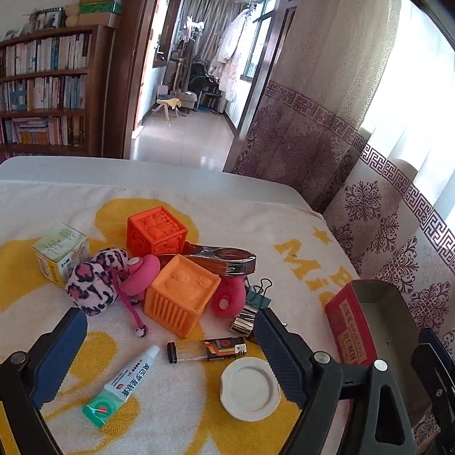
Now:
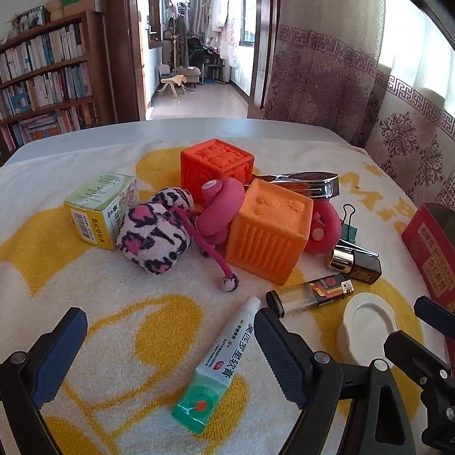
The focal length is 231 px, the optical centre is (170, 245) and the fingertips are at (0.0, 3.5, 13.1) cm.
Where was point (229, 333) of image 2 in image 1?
[131, 366]
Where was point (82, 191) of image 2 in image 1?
[46, 240]
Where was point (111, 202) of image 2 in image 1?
[65, 256]
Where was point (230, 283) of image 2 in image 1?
[140, 331]
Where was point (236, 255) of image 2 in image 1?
[151, 311]
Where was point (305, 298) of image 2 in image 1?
[199, 353]
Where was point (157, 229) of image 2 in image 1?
[93, 286]
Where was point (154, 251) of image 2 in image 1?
[88, 301]
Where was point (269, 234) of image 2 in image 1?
[172, 304]
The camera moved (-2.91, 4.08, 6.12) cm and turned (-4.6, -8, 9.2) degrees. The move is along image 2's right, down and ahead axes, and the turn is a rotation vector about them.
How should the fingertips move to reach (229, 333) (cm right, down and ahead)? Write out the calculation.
Match in image 1: (131, 366)
Lens distortion: too large to triangulate
Depth by eye: about 13.4 cm
Right of the camera: about 3.7 cm
Down from the camera: about 5.5 cm
From the fingertips = (right, down, depth) - fingertips = (3.7, 5.5, 13.4) - (0.0, 3.5, 13.1) = (3.7, 2.0, 0.3) cm
Between the fingers? no
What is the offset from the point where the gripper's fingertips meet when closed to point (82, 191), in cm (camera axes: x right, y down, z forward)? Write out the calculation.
Match in image 1: (46, 240)
Lens distortion: too large to triangulate
Depth by eye: about 18.2 cm
Right of the camera: about -7.4 cm
Down from the camera: about -4.6 cm
From the fingertips = (right, down, depth) - fingertips = (-7.4, -4.6, 18.2) - (0.0, 3.5, 13.1) = (-7.4, -8.1, 5.1) cm
Between the fingers? no
